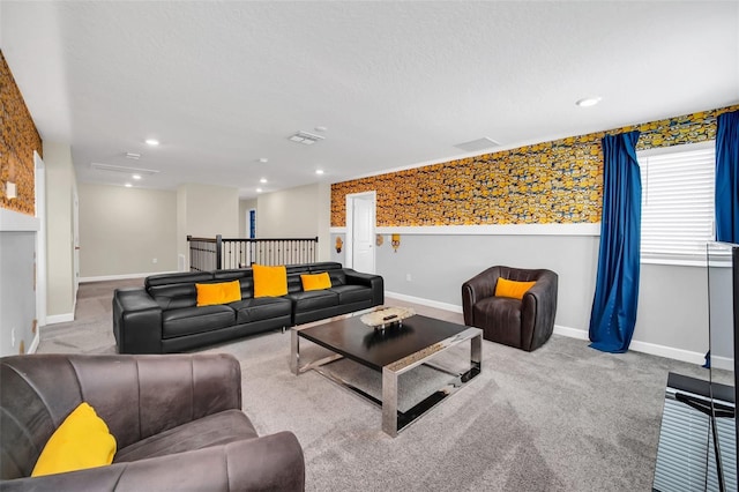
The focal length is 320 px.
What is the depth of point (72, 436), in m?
1.02
